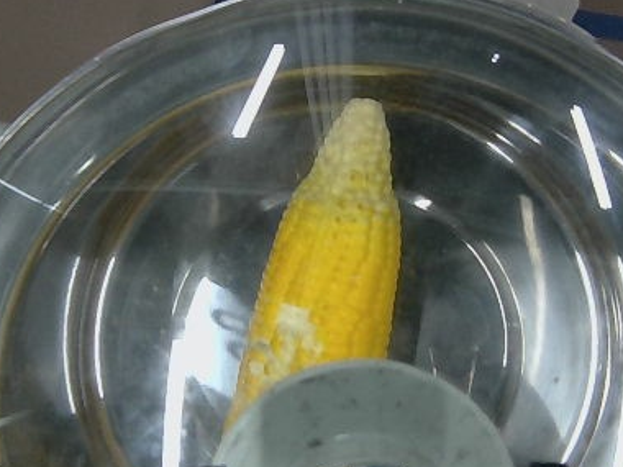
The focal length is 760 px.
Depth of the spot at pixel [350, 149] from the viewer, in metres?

about 0.244 m

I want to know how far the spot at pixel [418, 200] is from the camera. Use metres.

about 0.285 m

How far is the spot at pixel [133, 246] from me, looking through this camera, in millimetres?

about 271 mm

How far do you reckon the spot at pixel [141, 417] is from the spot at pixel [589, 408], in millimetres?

about 163 mm

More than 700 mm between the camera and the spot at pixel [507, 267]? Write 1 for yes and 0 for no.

0

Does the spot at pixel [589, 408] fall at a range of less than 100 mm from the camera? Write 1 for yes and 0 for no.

0

